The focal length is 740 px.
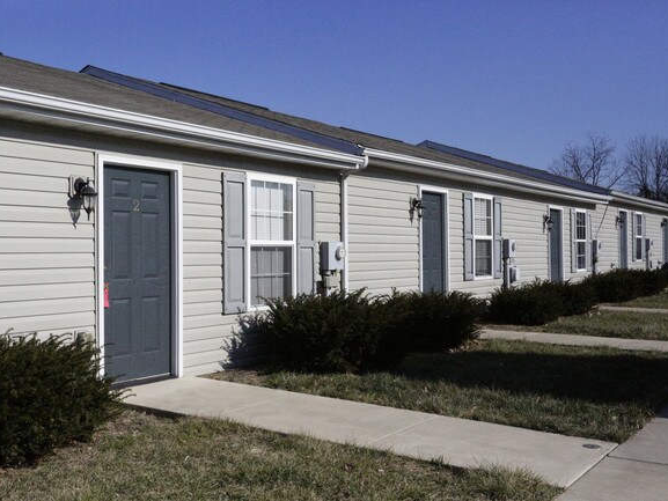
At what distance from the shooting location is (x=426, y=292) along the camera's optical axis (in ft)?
39.5

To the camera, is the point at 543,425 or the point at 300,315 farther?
the point at 300,315

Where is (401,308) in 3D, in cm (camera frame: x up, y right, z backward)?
(-71, 83, -909)

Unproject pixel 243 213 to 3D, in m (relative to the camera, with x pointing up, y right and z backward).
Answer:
(0.43, -1.04, -8.48)

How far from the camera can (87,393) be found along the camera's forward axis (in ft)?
17.1

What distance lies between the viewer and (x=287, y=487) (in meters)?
4.38

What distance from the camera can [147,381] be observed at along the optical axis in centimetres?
747

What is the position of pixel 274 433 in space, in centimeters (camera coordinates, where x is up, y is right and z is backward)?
(-138, -45, -559)

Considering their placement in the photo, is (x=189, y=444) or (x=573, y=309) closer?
(x=189, y=444)

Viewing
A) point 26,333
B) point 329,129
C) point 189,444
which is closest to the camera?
point 189,444

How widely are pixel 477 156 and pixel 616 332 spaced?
8.48 metres

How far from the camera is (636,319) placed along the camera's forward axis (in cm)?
1312

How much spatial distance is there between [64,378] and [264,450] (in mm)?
1461

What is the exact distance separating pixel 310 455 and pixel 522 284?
10.6 m

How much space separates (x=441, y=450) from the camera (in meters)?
5.12

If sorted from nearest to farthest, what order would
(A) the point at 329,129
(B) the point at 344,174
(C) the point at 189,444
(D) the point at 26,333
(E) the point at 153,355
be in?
(C) the point at 189,444, (D) the point at 26,333, (E) the point at 153,355, (B) the point at 344,174, (A) the point at 329,129

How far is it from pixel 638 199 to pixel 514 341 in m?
13.5

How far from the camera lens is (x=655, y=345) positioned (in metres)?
10.2

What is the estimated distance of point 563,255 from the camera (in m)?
17.3

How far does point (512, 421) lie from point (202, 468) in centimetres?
254

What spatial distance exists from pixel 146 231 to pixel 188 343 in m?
1.28

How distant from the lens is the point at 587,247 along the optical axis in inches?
728

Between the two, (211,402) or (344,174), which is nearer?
(211,402)
